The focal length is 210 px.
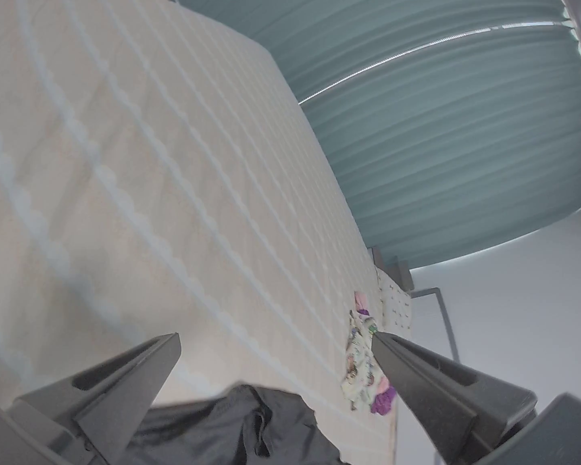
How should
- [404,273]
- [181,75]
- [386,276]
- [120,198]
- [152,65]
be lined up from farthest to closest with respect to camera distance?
[404,273]
[386,276]
[181,75]
[152,65]
[120,198]

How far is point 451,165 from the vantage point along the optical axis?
126.1 cm

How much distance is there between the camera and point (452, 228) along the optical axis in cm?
152.8

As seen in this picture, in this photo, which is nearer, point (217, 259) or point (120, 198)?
point (120, 198)

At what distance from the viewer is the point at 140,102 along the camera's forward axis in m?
0.192

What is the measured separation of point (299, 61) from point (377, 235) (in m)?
1.459

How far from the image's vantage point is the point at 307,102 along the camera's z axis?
1275mm

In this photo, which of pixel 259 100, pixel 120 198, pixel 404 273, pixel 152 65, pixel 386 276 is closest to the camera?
pixel 120 198

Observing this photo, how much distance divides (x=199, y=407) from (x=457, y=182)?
185.0cm

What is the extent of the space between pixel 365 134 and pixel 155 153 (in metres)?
1.420

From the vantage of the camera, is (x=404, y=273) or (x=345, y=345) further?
(x=404, y=273)

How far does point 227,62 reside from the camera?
0.433 metres

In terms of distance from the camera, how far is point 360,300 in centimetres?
76.1

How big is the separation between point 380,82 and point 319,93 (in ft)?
1.310

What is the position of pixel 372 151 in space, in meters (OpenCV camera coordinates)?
(0.580, -0.562, 1.370)

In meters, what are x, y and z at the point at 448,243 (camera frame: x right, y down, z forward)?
(1.404, 0.095, 1.616)

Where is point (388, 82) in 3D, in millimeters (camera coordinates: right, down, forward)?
(633, -941, 1085)

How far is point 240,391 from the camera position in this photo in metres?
0.195

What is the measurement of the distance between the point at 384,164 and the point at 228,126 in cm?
134.6

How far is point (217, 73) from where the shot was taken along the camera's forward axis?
37.2cm

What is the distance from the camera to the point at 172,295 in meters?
0.179

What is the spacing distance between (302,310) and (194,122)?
0.379m
